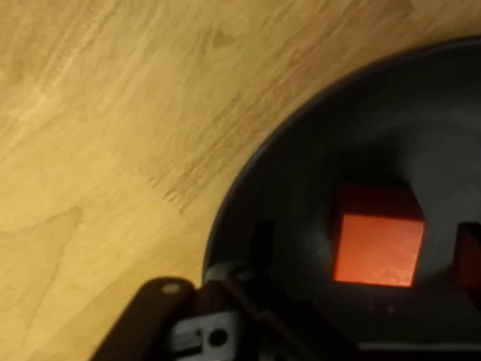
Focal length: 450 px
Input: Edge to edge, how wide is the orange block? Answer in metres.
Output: Roughly 0.033 m.
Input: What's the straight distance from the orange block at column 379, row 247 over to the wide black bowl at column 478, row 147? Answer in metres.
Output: They're about 0.059 m apart.
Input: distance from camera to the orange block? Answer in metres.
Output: Looks like 0.173 m.
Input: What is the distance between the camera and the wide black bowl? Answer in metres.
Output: About 0.184 m from the camera.
